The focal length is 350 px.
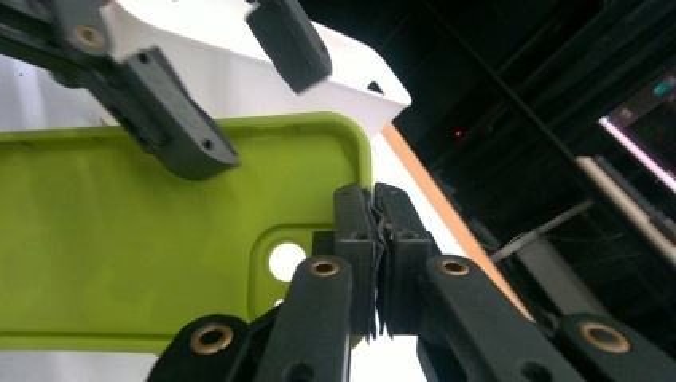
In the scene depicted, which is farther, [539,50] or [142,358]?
[539,50]

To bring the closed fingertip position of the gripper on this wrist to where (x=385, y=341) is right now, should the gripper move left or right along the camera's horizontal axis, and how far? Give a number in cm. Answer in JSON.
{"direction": "right", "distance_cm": 2.9}

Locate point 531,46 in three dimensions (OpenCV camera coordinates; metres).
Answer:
(0.821, -0.608, 1.452)

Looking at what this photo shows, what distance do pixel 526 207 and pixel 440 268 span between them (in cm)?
208.2

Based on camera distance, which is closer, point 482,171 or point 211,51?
point 211,51

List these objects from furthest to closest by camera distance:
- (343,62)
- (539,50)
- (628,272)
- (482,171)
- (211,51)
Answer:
(482,171), (628,272), (539,50), (343,62), (211,51)

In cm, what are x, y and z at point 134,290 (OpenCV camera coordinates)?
(-6.0, 2.9, 10.1)

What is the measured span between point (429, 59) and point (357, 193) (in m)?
1.53

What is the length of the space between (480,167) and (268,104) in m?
1.92

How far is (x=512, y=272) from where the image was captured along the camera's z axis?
1.99 metres

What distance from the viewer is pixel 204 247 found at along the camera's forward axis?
0.10 metres

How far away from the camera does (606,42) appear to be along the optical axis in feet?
5.35

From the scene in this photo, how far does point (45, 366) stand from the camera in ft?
0.50

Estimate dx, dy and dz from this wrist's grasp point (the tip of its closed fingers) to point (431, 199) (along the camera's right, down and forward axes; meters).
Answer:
(0.130, 0.007, 0.399)

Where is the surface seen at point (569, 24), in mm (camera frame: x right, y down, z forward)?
(922, -659, 1361)

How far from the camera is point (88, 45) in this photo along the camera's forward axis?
8.5cm

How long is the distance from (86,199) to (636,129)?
5.740 feet

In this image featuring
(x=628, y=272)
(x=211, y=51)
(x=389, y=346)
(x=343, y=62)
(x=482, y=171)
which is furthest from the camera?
(x=482, y=171)

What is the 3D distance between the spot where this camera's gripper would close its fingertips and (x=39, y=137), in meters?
0.11

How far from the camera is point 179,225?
10.5cm

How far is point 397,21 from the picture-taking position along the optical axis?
142.5cm

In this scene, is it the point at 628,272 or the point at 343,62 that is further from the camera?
the point at 628,272

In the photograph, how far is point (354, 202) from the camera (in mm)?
81

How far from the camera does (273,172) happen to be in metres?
0.10

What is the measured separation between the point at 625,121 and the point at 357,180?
5.583 feet

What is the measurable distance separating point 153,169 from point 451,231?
0.44 meters

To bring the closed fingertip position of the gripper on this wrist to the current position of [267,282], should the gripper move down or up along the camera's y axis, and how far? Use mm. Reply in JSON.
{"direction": "down", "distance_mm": 20}
